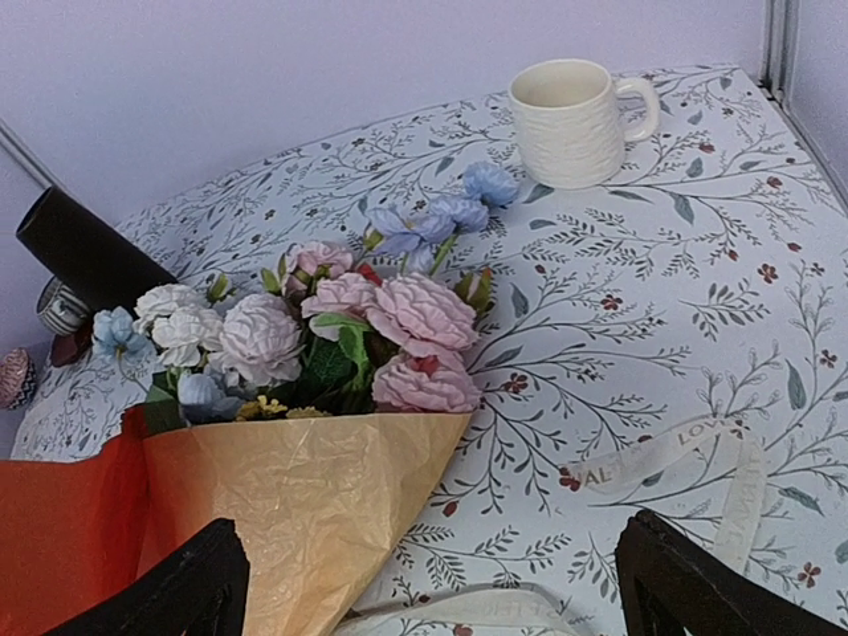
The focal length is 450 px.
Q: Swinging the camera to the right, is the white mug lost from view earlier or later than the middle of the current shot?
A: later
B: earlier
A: A
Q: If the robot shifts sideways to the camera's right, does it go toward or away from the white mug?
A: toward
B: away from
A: A
